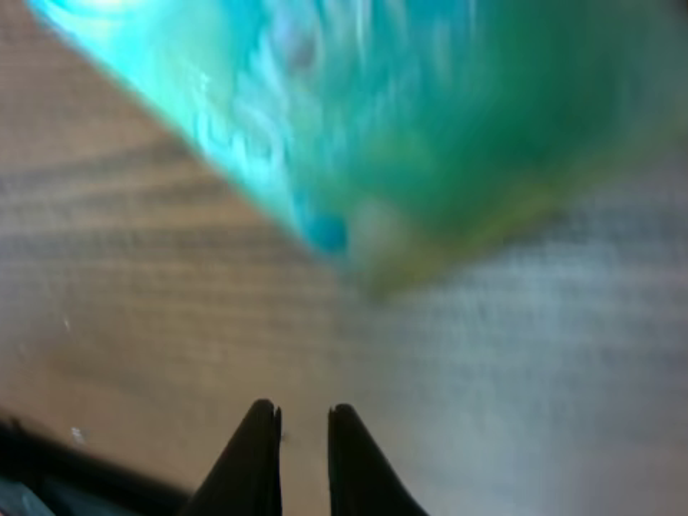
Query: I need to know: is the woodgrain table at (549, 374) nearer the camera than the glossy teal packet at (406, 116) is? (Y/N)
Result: N.
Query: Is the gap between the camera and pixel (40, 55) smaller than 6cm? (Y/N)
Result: N.
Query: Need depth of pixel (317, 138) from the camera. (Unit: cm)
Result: 8.8cm.
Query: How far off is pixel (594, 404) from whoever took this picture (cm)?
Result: 10.8cm.
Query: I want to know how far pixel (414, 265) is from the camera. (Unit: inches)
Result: 4.0in.
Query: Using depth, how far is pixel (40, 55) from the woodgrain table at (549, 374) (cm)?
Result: 13.6cm.
